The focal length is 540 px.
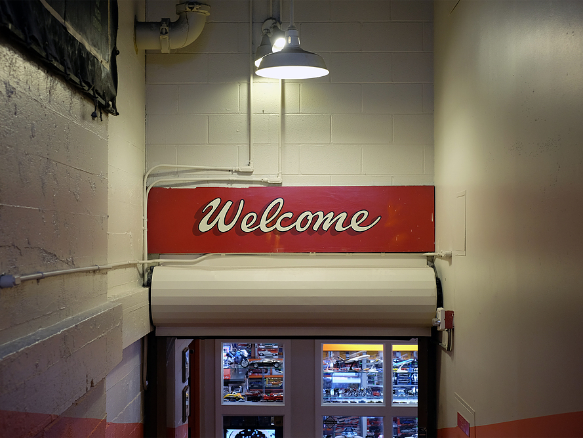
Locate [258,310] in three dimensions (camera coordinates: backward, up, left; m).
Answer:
(-3.77, -0.64, 0.23)

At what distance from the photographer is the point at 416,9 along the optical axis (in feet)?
13.3

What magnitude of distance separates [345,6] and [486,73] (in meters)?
1.59

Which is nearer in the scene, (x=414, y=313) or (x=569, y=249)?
(x=569, y=249)

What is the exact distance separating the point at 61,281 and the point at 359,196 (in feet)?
7.50

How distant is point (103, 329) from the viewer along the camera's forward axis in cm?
254

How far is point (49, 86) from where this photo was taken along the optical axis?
2.14 m

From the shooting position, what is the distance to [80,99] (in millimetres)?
2479

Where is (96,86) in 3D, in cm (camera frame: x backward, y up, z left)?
(-262, 65, 95)

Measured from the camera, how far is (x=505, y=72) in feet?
8.50

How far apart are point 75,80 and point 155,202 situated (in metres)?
1.69

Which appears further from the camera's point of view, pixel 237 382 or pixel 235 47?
pixel 237 382

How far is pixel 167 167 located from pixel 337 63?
58.7 inches

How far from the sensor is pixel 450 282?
3.59 m

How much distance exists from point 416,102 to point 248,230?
62.2 inches

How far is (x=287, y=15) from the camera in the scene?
4.08 meters

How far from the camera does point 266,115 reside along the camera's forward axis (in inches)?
159

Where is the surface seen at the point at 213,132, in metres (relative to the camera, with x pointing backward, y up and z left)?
(-4.03, 0.64, 0.58)

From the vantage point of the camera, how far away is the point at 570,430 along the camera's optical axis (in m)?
1.95

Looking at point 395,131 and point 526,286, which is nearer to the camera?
point 526,286

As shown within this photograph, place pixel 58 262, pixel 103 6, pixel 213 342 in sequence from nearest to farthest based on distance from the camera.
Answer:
pixel 58 262, pixel 103 6, pixel 213 342

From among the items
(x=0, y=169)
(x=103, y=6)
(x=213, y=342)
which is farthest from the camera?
(x=213, y=342)

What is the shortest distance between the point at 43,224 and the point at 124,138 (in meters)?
1.48
